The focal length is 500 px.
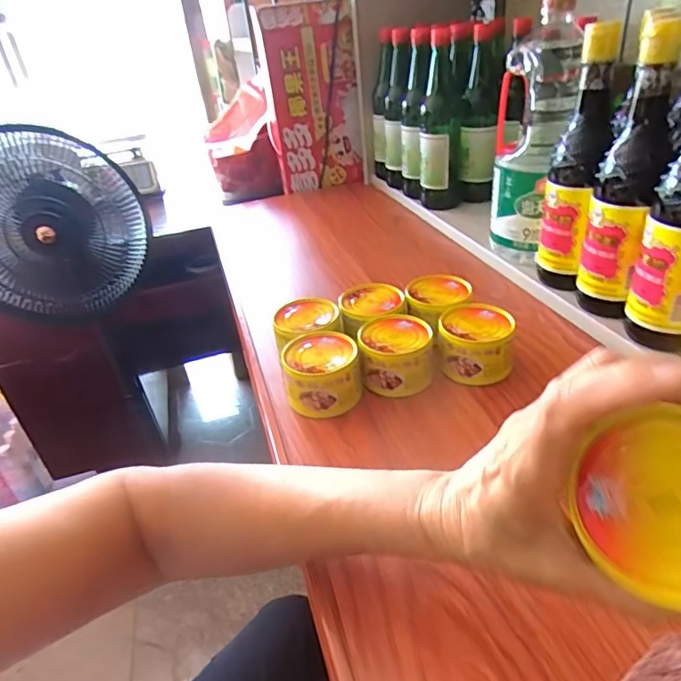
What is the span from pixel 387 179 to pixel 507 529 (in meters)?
0.93

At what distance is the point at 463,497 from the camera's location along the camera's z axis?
241mm

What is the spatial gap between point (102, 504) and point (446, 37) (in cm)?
84.4

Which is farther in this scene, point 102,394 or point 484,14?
point 102,394

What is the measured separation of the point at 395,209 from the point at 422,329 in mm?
508

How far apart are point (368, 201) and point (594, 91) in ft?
1.94

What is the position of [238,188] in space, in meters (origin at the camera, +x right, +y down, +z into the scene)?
(-0.279, -0.416, 1.369)

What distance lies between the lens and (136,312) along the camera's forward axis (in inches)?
45.42

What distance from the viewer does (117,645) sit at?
1.15m

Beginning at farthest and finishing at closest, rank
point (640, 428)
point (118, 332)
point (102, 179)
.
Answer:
1. point (118, 332)
2. point (102, 179)
3. point (640, 428)

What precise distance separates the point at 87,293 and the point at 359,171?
66.4cm

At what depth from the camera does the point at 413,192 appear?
94.9 cm

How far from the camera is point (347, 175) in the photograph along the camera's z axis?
1.20 metres

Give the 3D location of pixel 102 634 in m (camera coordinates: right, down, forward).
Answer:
(-0.563, 0.693, 1.180)

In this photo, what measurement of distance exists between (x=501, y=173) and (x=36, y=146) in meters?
0.83

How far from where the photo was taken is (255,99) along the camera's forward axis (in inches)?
62.29

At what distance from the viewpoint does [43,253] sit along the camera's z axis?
89.5 cm

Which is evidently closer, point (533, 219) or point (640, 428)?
point (640, 428)

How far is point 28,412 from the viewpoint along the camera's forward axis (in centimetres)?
138.8

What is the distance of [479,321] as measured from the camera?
495 millimetres

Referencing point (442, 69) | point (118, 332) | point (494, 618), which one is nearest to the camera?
point (494, 618)

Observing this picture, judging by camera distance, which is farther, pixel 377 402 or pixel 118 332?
pixel 118 332

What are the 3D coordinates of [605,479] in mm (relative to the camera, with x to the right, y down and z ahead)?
(106, 55, 200)
